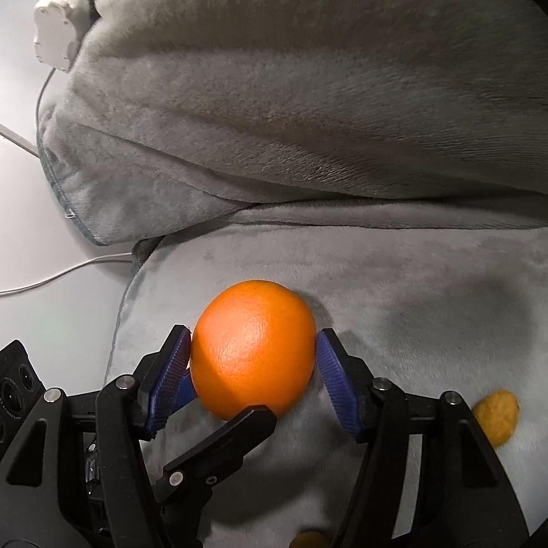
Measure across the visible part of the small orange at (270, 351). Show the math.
True size ≈ 5.7 cm
Edges: (191, 347), (314, 354)
Size in pixels = √((314 − 191)² + (354 − 347)²) = 123 px
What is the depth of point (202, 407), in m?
0.178
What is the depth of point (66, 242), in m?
0.260
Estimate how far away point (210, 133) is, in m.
0.120
